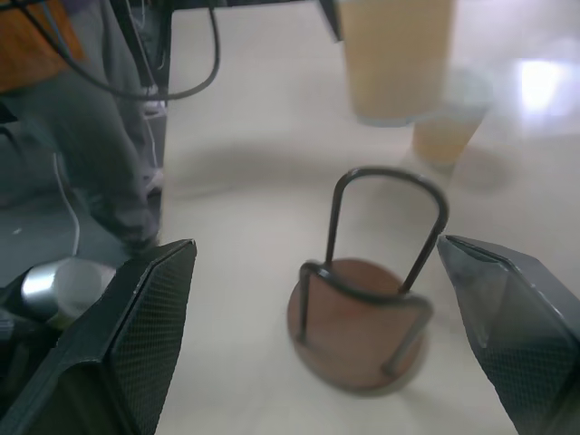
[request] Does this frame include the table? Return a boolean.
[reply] true
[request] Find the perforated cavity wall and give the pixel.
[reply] no perforated cavity wall visible
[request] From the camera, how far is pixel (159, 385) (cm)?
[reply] 7.3
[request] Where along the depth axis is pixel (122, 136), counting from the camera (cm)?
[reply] 82.4
